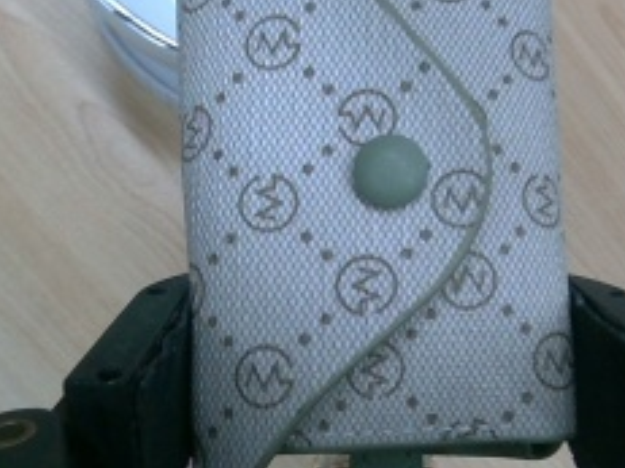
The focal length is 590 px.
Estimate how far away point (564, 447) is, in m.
0.273
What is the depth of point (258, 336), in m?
0.082
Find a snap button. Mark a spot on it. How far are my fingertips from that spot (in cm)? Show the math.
Where the fingertips would meet: pixel (375, 309), depth ~ 11.2 cm
Snap button: pixel (390, 171), depth ~ 8.1 cm
Ahead = object depth - fingertip depth = 8.1 - 11.2 = -3.1 cm
Right of the fingertips ~ 0.0 cm
Down from the fingertips ~ -2.1 cm
Straight-line distance = sqrt(ahead**2 + right**2 + down**2) = sqrt((-3.1)**2 + 0.0**2 + (-2.1)**2) = 3.7 cm
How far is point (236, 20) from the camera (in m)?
0.084
